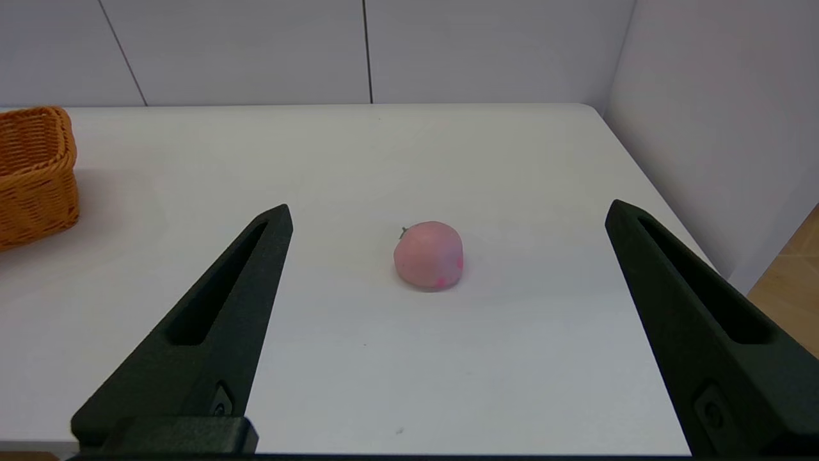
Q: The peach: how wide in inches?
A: 2.4 inches
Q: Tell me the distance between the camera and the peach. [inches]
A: 13.3 inches
